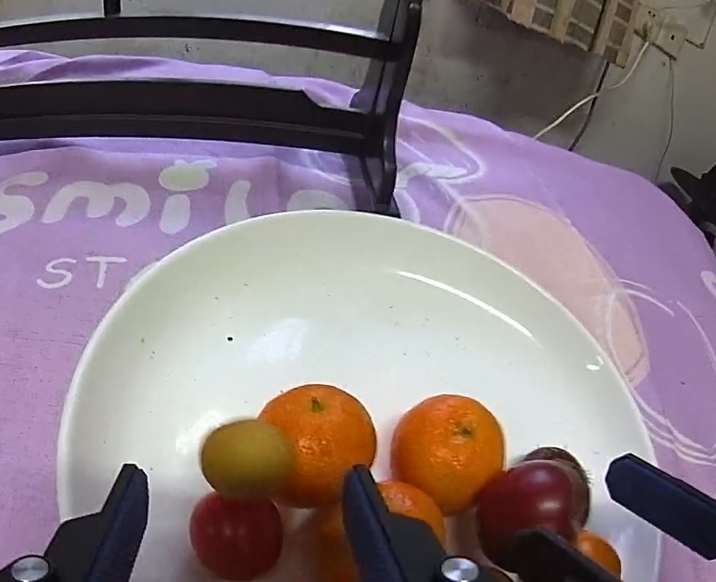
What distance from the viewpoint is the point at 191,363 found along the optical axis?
0.633ft

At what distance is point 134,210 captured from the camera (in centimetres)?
25.3

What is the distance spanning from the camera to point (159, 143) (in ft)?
1.016

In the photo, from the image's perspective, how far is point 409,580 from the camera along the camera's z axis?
7.6cm

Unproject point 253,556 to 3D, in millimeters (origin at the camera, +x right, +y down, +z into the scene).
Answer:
(-29, 80, 128)

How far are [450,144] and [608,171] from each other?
219 millimetres

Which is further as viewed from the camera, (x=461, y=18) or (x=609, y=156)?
(x=609, y=156)

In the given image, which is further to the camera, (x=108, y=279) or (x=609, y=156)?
(x=609, y=156)

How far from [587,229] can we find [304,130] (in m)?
0.239

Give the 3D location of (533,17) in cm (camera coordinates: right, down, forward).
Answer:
(28.9, -41.7, 63.2)

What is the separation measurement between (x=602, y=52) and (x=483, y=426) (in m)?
0.846

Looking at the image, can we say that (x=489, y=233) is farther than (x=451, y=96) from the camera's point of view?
No

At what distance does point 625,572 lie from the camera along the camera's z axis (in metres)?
0.162

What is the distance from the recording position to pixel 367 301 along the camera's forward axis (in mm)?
246

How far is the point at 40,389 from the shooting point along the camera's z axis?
6.54 inches

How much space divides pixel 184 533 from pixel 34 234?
0.602 feet

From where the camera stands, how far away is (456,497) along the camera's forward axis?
0.157 metres

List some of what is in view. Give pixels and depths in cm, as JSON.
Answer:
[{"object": "red tomato", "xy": [236, 537], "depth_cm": 12.7}, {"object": "white plate", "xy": [331, 310], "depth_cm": 23.6}, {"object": "small yellow-green fruit", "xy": [248, 457], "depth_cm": 12.3}, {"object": "round persimmon painting", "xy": [125, 96], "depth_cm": 26.9}]
